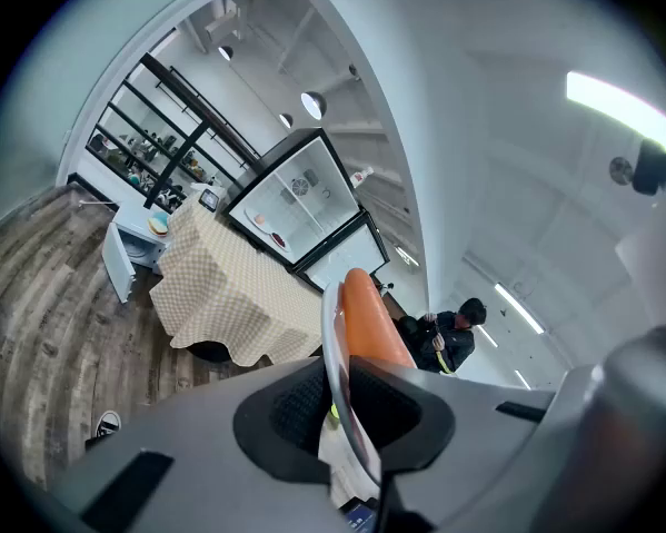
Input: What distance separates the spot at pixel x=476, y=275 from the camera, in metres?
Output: It's 3.585 m away.
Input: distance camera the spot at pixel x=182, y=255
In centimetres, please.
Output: About 42.8 cm.
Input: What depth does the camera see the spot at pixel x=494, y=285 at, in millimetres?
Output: About 3147 mm from the camera.
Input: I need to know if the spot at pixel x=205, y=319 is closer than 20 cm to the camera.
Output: No
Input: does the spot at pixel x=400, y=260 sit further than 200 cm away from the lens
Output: Yes
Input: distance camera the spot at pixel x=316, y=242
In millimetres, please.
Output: Maybe 829 mm.
